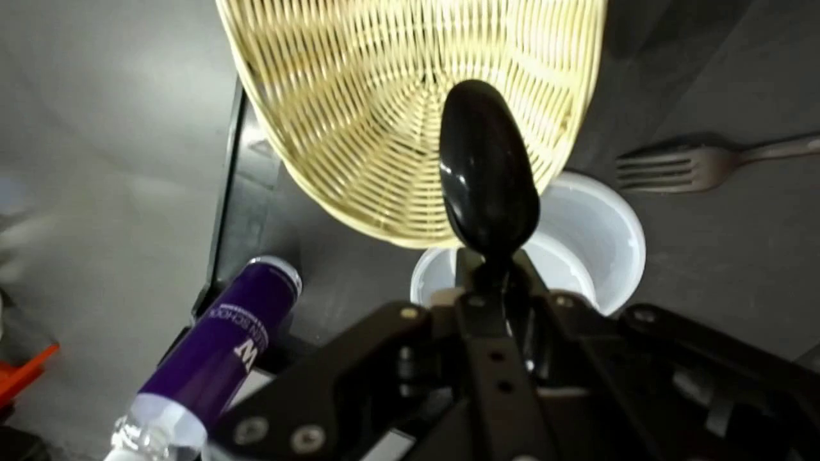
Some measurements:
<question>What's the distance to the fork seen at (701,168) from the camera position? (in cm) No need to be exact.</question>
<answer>25 centimetres</answer>
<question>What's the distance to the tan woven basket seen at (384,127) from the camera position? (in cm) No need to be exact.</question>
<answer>28 centimetres</answer>
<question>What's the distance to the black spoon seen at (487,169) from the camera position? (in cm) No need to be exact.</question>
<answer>15 centimetres</answer>
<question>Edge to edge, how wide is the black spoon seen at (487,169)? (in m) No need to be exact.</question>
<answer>0.03 metres</answer>
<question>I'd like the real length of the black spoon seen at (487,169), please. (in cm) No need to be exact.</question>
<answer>6 centimetres</answer>
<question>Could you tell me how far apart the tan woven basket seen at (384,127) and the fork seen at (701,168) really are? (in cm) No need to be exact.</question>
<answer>17 centimetres</answer>
